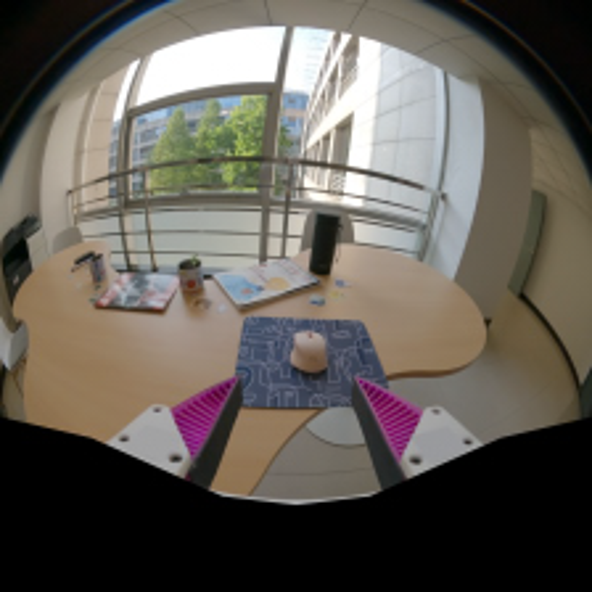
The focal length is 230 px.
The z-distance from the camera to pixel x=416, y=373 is 46 centimeters.
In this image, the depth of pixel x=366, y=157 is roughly 184 centimeters.
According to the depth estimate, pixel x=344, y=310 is 63 centimeters from the camera.
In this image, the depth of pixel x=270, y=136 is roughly 149 centimeters.
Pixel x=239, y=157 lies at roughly 155 centimeters from the camera.
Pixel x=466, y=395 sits 124 centimeters from the camera.
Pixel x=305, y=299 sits 65 centimeters from the camera.
